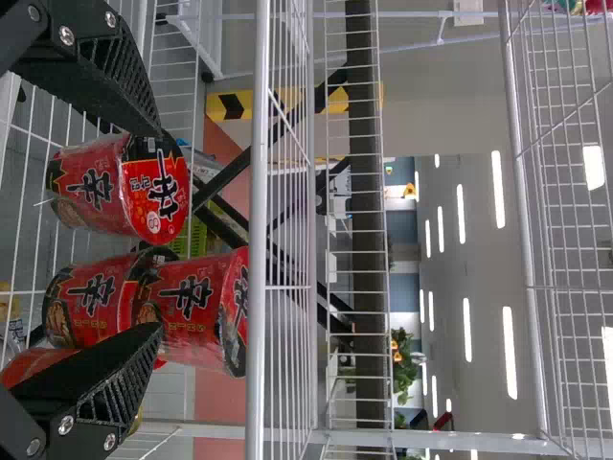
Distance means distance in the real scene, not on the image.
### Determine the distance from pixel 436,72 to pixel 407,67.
12cm

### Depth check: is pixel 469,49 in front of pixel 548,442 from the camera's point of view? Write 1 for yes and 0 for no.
0

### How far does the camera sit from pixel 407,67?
156cm

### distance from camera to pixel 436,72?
154cm

